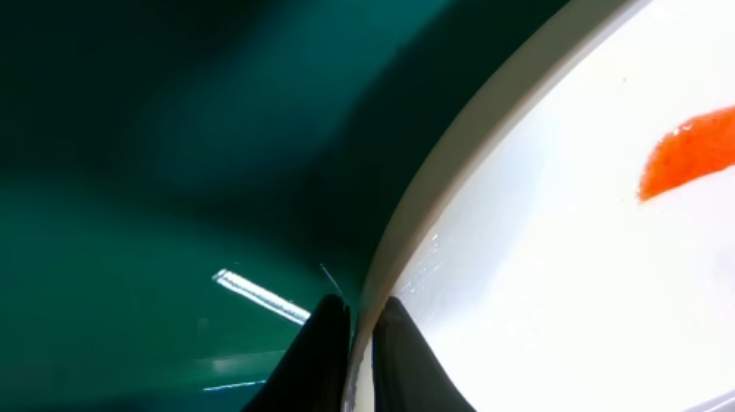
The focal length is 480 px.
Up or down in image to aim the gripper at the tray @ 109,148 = up
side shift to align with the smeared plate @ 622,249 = right 2.5 inches
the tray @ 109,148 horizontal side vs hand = left
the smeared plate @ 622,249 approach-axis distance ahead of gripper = 0.8 inches
